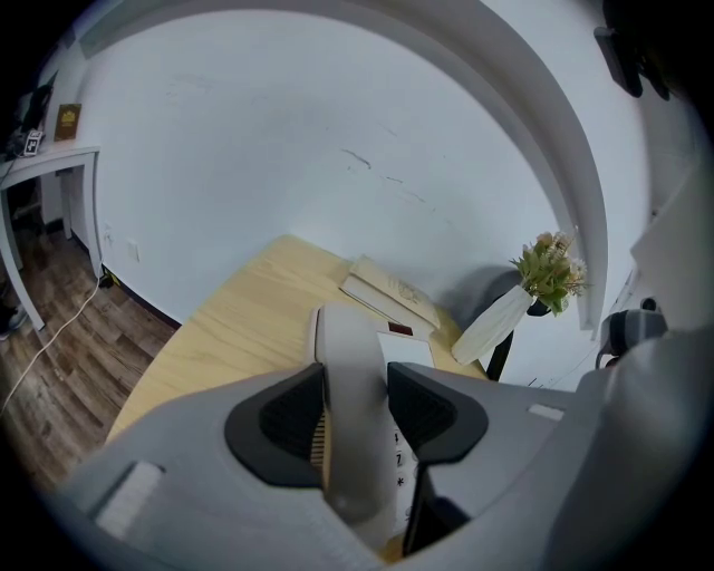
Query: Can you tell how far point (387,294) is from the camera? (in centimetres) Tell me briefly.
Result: The estimated depth of point (387,294) from the camera is 33.2cm.
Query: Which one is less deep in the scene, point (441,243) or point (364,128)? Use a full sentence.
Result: Of point (441,243) and point (364,128), the one in front from the camera's view is point (364,128).
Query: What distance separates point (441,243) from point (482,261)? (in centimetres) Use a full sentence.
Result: In the real scene, point (441,243) and point (482,261) are separated by 19.7cm, point to point.
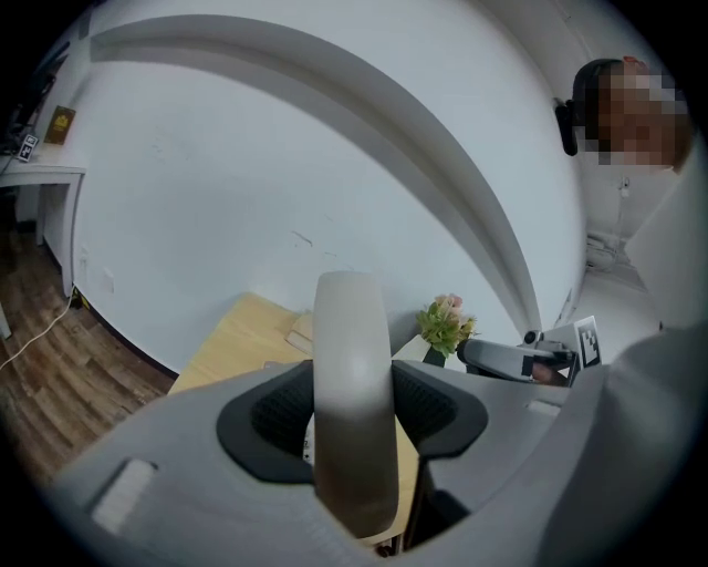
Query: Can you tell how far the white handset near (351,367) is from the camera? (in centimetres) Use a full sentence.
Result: The estimated depth of the white handset near (351,367) from the camera is 8.8cm.
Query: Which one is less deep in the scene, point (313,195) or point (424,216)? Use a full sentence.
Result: Of point (313,195) and point (424,216), the one in front from the camera's view is point (313,195).
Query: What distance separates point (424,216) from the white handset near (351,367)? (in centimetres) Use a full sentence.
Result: In the real scene, point (424,216) and the white handset near (351,367) are separated by 66.9cm, point to point.
